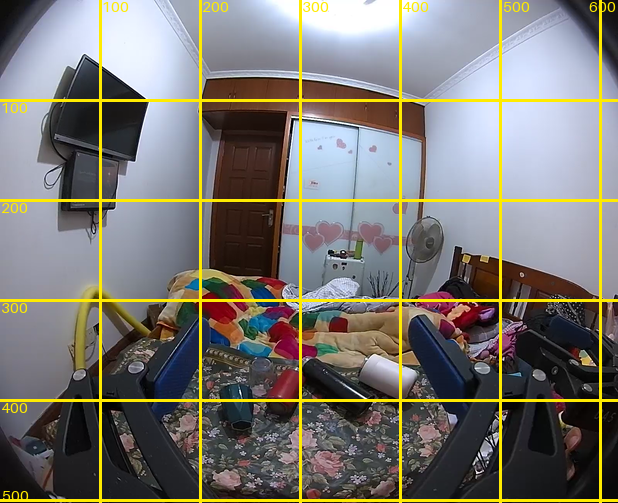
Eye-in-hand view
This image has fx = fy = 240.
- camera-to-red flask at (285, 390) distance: 44.7 centimetres
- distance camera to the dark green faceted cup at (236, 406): 37.6 centimetres
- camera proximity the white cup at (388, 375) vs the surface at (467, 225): the white cup at (388, 375)
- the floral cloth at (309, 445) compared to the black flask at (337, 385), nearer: the floral cloth
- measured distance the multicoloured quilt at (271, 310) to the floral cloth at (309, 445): 81.3 centimetres
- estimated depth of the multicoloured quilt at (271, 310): 113.4 centimetres
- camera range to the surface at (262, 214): 296.7 centimetres
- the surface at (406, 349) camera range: 85.6 centimetres
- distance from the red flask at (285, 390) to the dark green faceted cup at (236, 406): 11.5 centimetres
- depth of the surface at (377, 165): 234.8 centimetres
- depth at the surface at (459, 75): 142.5 centimetres
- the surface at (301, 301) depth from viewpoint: 125.2 centimetres
